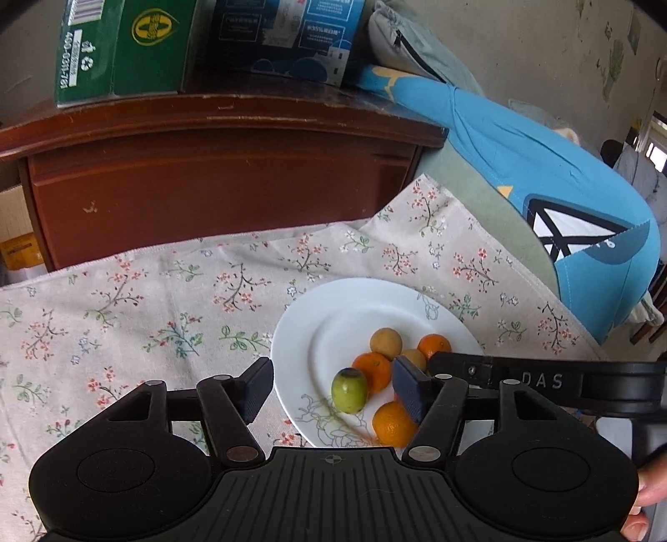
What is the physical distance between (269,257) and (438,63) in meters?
0.376

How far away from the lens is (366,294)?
1.041ft

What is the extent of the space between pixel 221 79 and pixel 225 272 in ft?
0.759

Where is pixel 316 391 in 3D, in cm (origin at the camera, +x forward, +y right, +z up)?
(22.8, -1.4, -7.8)

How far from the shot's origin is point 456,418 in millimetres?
73

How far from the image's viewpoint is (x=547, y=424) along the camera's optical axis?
0.061 metres

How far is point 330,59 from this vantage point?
0.399 metres

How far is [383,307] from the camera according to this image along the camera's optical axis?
0.316m

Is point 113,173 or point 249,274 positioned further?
point 249,274

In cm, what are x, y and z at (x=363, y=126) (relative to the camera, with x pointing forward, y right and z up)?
(28.9, 3.0, 16.6)

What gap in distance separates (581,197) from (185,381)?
387 millimetres

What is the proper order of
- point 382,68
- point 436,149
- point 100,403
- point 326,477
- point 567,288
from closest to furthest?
1. point 326,477
2. point 100,403
3. point 567,288
4. point 436,149
5. point 382,68

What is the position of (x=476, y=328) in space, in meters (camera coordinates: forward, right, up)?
(0.334, 0.165, -0.047)

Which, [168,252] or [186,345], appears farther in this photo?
[168,252]

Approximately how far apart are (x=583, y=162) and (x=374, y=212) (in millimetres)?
276

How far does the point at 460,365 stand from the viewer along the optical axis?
174 mm

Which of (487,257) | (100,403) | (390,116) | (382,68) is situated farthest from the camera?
(382,68)

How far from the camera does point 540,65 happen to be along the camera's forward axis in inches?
29.23

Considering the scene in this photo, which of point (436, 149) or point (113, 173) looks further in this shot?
point (436, 149)

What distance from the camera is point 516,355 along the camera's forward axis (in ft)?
0.994

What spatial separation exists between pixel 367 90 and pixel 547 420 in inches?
21.39

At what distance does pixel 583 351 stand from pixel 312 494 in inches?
12.75

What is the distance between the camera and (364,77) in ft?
1.490
